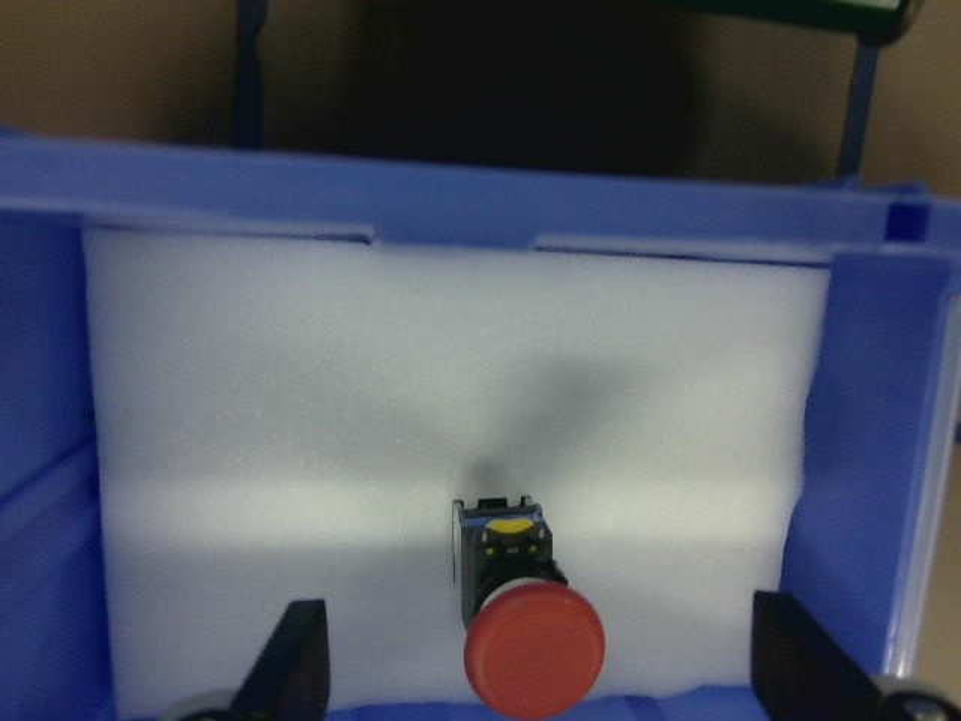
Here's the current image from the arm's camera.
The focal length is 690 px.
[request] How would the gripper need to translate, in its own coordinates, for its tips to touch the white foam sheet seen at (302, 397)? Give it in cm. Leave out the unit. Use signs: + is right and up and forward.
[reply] (-7.5, +3.8, +8.6)
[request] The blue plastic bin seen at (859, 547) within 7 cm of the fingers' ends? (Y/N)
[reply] N.
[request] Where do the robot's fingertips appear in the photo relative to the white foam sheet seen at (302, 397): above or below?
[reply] Below.
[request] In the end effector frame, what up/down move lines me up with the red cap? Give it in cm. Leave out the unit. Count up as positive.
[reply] -1.6
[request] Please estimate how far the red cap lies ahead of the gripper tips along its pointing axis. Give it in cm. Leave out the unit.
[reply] 2.1
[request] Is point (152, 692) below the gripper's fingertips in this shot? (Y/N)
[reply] Y.
